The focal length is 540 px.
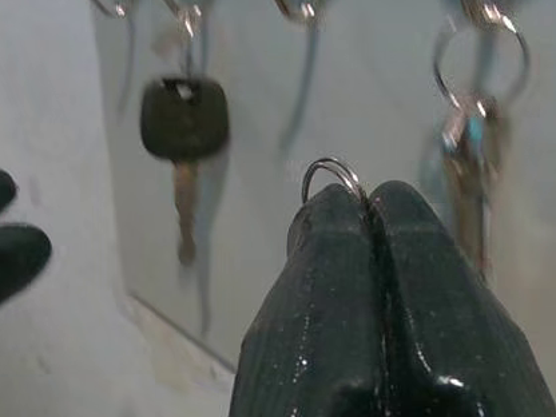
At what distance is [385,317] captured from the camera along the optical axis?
6.6cm

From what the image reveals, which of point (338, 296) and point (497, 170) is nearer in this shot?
point (338, 296)

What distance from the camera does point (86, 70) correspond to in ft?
0.988

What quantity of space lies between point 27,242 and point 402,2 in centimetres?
12.2

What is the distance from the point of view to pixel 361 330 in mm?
61

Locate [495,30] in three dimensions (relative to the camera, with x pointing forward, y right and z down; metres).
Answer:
(0.115, 0.048, -0.040)

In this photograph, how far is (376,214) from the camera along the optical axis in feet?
0.285

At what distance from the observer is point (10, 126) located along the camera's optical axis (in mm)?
452

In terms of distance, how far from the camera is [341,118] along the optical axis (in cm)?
15.9

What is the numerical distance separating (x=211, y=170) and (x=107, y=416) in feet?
0.979

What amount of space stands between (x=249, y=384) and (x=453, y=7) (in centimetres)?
10.0

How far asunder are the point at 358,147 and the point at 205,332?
14.6 cm

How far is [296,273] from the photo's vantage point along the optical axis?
7.0cm

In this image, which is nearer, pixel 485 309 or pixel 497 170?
pixel 485 309

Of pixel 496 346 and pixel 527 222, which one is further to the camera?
pixel 527 222

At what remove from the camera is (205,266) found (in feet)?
0.811

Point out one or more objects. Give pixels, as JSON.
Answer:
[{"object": "small metal key ring", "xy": [337, 179]}]

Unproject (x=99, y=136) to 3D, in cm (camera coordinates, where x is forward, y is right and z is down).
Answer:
(30.9, -9.9, -4.0)
